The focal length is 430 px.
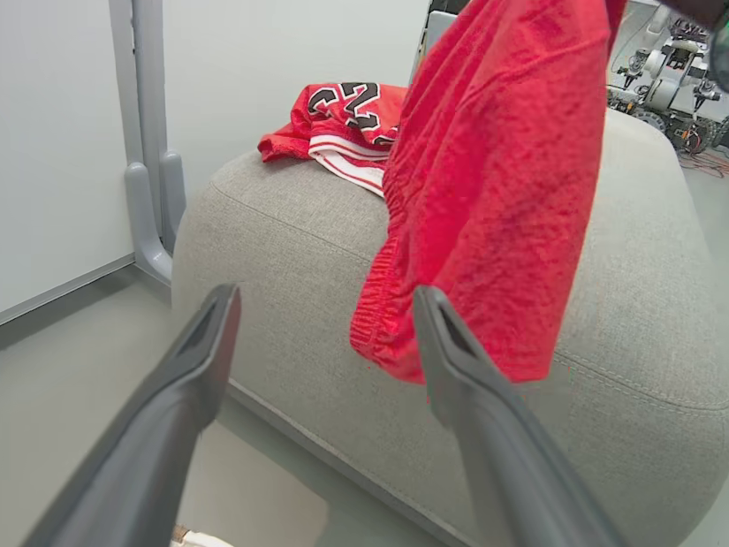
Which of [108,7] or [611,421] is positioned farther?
[108,7]

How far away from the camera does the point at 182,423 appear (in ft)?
0.241

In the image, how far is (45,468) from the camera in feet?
1.548

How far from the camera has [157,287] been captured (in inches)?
31.34

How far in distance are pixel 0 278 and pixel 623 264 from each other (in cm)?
76.4

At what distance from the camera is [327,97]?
0.482 meters

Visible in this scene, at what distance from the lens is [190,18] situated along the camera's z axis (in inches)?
26.00

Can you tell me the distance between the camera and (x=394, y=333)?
0.237m

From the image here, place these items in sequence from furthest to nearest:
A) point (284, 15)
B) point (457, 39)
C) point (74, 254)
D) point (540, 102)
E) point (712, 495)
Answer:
point (284, 15)
point (74, 254)
point (712, 495)
point (457, 39)
point (540, 102)

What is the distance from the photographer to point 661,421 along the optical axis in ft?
1.046

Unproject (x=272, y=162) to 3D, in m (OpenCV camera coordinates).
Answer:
(-0.103, -0.125, 0.485)

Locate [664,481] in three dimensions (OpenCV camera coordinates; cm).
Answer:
(22.0, 15.3, 31.8)

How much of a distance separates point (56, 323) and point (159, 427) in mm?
771

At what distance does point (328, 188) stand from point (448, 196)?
246mm

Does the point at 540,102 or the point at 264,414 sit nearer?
the point at 540,102

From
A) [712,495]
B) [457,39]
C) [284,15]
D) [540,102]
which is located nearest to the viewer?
[540,102]

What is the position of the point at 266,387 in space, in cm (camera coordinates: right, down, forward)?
(-11.3, 13.3, 48.1)

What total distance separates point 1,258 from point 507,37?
2.184 ft

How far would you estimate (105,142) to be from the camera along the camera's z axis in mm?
617

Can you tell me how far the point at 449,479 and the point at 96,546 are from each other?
0.395 meters

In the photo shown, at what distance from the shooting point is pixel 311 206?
43.3cm

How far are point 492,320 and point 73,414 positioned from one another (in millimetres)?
597
